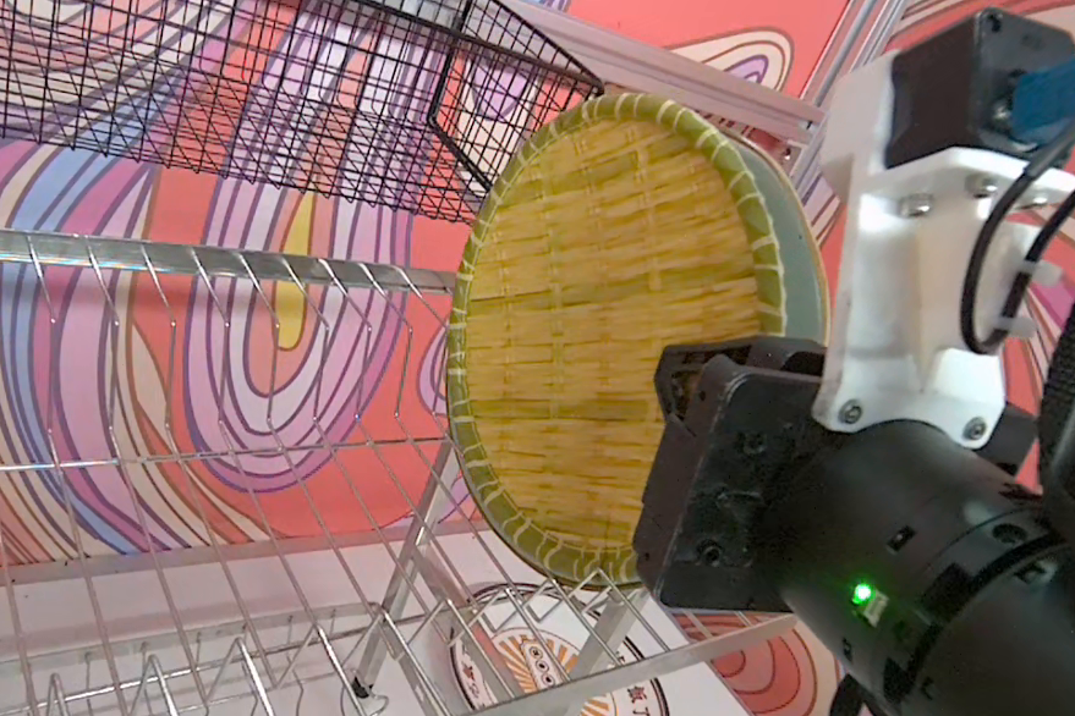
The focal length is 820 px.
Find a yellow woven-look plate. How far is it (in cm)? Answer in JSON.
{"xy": [641, 229], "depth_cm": 35.5}
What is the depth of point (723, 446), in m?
0.206
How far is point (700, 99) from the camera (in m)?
0.675
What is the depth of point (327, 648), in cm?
63.8
